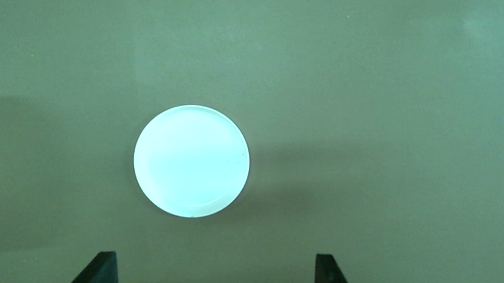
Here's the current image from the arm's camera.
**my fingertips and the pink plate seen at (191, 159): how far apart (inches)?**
Something like 15.8 inches.

